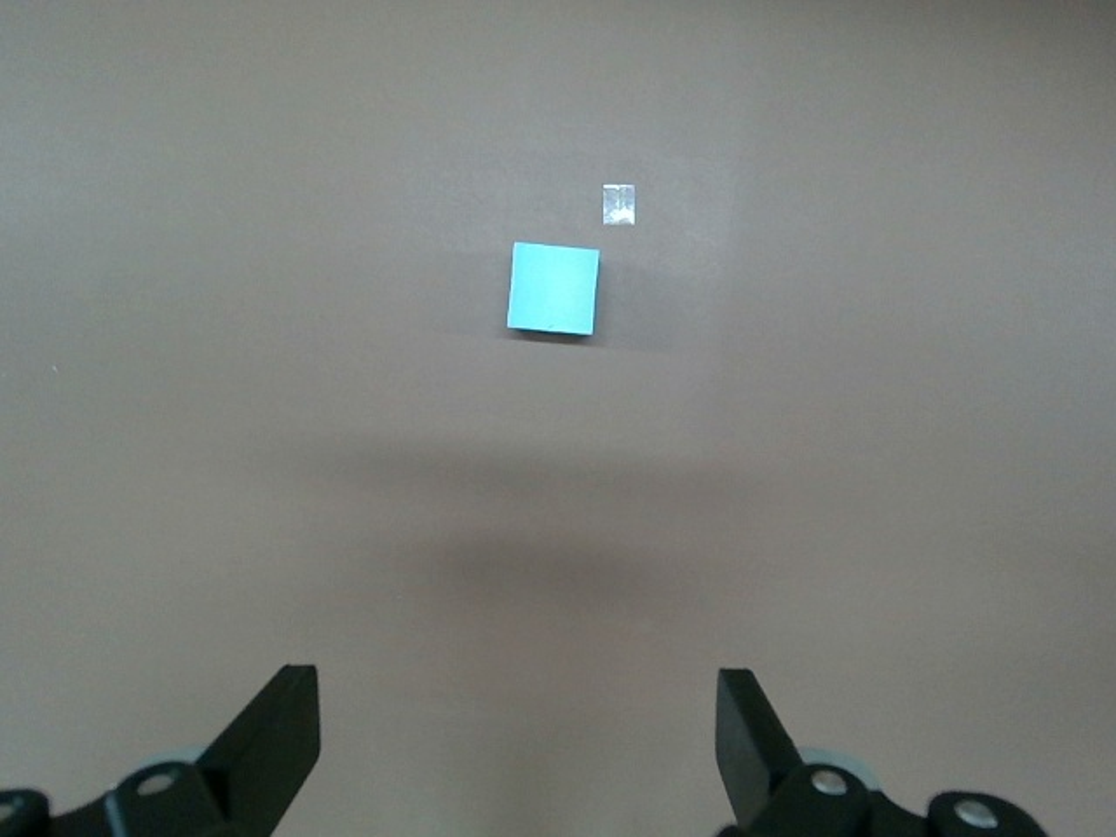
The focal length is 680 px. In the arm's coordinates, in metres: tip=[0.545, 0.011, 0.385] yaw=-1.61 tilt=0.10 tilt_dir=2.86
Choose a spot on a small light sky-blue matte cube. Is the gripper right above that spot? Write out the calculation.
Small light sky-blue matte cube: pixel (551, 297)
Spot straight below the gripper: (561, 414)
Gap right in the picture ~ -0.005 m
Gap up in the picture ~ 0.094 m
Picture right, in the arm's axes = (cos(yaw), sin(yaw)) = (cos(-1.61), sin(-1.61)) = (-0.039, -0.999)
Picture up, in the arm's axes = (-sin(yaw), cos(yaw)) = (0.999, -0.039)
Move = gap right * picture right + gap up * picture up = -0.005 * (-0.039, -0.999) + 0.094 * (0.999, -0.039) = (0.094, 0.001) m
Target = tip + move = (0.545, 0.011) + (0.094, 0.001) = (0.639, 0.012) m
Length of the move = sqrt(0.094**2 + 0.001**2) = 0.094 m
Lined up (within 0.02 m)? 0.094 >= 0.02, so no
